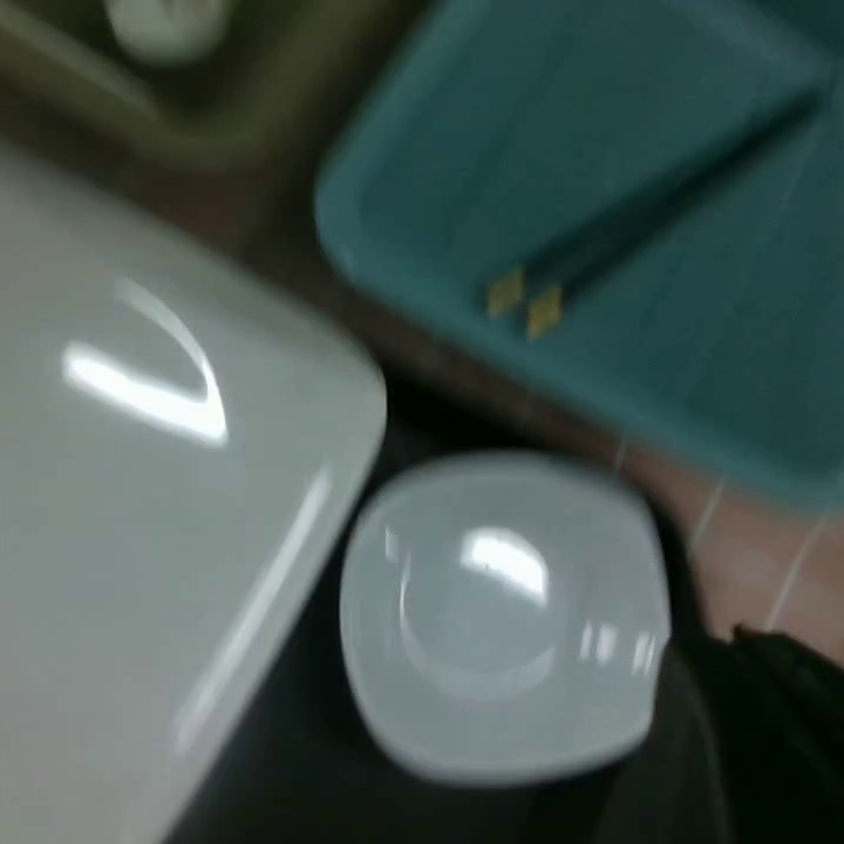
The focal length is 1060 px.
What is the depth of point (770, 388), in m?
0.378
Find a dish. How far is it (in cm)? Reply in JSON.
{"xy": [502, 616], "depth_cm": 38.3}
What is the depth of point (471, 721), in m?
0.378
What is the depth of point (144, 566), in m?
0.351
